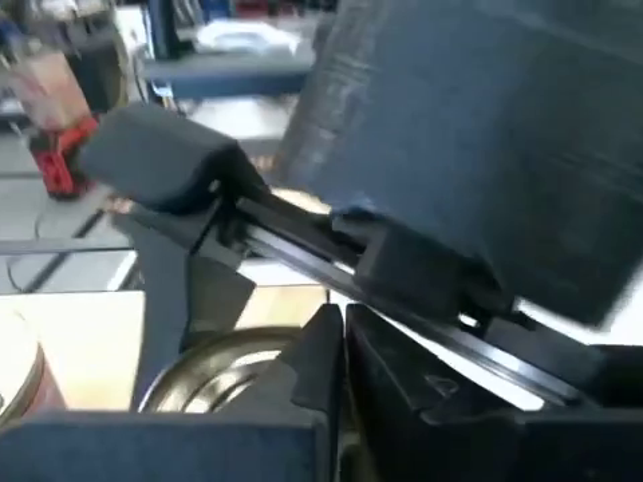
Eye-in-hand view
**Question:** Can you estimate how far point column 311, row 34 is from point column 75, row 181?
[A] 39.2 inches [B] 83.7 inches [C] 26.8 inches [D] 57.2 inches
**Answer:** B

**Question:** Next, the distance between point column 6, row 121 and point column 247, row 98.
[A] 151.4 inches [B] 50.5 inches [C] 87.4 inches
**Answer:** A

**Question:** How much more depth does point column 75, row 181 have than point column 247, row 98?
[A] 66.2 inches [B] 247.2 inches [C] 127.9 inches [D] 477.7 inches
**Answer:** A

